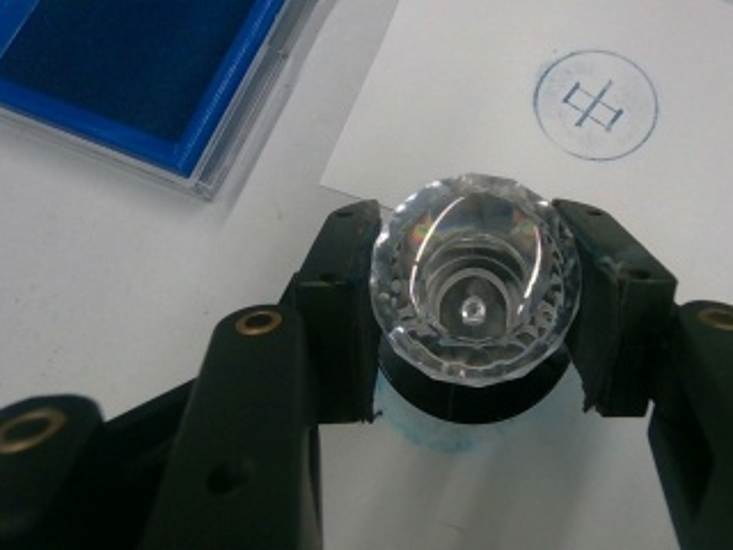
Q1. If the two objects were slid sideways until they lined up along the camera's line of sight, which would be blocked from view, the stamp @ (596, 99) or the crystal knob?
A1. the stamp

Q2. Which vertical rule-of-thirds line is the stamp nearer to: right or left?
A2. right

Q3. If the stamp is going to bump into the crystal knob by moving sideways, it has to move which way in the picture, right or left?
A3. left

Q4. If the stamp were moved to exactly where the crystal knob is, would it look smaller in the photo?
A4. no

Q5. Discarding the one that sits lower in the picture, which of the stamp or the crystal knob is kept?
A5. the stamp

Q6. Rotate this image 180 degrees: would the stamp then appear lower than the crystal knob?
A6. yes

